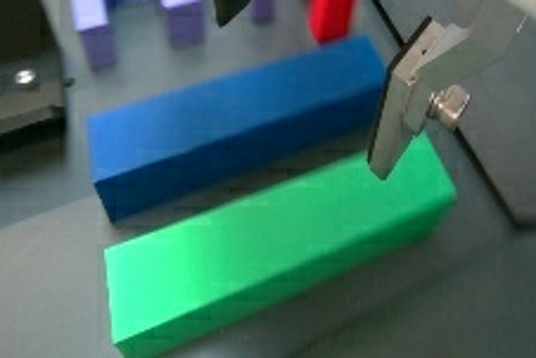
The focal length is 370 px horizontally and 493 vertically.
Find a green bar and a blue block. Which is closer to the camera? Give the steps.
Green bar: pixel (171, 288), depth ≈ 18.4 cm
Blue block: pixel (145, 155), depth ≈ 21.5 cm
Compare the depths: 18.4 < 21.5
Answer: green bar
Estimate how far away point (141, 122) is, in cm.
22.6
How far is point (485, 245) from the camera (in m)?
0.252
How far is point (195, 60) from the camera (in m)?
0.302
